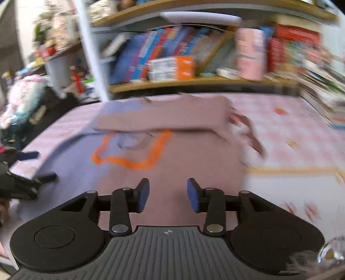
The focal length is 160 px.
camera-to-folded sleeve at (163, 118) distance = 343 mm
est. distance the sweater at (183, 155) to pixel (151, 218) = 110 mm
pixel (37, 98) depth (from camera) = 510 mm
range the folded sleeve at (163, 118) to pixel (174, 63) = 254 mm
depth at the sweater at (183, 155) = 246 mm
